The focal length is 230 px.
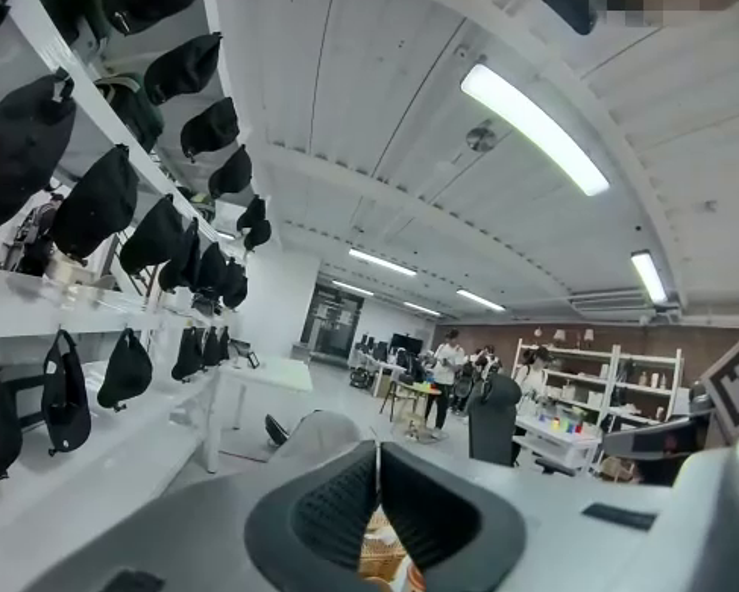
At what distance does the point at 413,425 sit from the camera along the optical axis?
313.1 cm

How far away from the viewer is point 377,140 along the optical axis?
6.791ft

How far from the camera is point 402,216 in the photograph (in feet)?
10.56

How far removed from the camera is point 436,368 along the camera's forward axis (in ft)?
10.68

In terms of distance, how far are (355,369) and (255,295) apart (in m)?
2.74

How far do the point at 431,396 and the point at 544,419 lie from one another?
5.302 feet

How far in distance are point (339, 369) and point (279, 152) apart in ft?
13.74

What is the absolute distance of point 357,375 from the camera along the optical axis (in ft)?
16.60

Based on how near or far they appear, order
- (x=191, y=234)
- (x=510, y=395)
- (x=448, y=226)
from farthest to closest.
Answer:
(x=448, y=226) > (x=510, y=395) > (x=191, y=234)

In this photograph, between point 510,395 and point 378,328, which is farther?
point 378,328

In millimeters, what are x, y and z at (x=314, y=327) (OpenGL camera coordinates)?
(-1153, -642, -4732)

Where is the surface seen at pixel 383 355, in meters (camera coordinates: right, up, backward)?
(0.288, -1.271, -4.738)

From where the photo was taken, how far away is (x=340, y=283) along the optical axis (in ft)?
15.72

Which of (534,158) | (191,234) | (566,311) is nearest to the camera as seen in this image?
(191,234)

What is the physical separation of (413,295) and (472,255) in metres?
1.66

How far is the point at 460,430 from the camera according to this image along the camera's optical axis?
3.47m

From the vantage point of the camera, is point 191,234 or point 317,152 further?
point 317,152

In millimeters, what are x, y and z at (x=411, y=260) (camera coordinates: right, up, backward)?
(851, 730, -4609)

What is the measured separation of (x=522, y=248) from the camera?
2982 millimetres

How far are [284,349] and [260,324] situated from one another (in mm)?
770

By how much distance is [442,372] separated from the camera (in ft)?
10.64

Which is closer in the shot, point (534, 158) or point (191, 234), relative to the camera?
point (191, 234)

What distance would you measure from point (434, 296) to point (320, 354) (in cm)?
280.1
